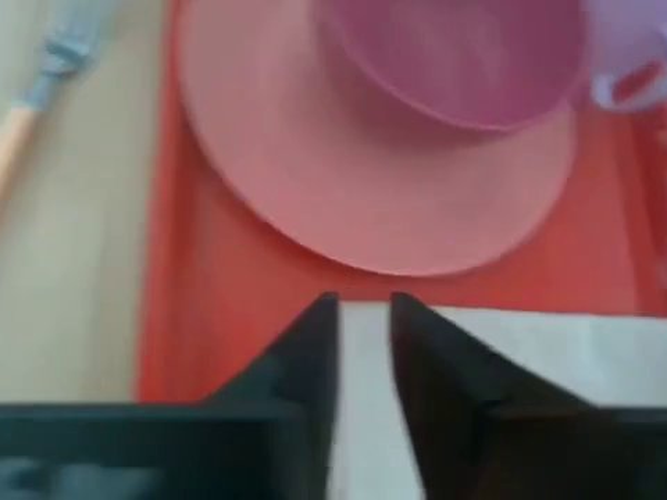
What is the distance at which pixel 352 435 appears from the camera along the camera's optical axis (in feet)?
0.725

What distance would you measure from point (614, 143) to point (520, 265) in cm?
13.4

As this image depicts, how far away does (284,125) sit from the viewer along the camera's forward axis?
10.39 inches

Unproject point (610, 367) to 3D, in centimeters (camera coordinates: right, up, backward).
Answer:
(17.0, -7.2, -27.7)

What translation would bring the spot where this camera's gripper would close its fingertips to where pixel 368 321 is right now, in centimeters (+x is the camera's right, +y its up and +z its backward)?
(1.1, -2.0, -13.0)

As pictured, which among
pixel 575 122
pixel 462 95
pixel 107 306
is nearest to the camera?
pixel 107 306

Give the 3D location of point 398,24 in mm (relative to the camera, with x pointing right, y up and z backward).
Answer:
(39, 137, -271)

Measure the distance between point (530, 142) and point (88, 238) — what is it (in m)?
0.271

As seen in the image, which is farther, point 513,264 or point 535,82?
point 513,264

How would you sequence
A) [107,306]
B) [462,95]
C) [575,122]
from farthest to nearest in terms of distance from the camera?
[575,122], [462,95], [107,306]

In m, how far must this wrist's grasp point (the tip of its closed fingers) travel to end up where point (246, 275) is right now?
0.138

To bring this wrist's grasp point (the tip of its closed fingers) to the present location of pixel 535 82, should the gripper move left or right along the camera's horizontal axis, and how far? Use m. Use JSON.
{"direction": "right", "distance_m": 0.101}

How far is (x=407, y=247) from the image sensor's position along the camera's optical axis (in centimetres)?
25.4

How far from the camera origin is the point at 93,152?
9.11 inches

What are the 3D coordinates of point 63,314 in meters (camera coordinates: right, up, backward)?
(-0.129, -0.031, -0.209)

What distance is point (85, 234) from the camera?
22.0 cm

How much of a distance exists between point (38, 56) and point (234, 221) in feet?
0.455

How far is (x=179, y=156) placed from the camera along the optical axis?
0.232 metres

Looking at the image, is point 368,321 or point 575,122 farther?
point 575,122

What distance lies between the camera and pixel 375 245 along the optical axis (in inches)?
9.79

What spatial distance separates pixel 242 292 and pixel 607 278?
0.788 ft

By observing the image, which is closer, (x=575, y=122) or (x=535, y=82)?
(x=535, y=82)

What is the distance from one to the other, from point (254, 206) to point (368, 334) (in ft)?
0.293

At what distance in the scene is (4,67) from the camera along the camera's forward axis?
22.9cm

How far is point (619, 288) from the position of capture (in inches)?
11.87

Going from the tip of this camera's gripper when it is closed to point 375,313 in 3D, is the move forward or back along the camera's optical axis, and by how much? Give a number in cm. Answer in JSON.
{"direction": "forward", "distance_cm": 13.2}
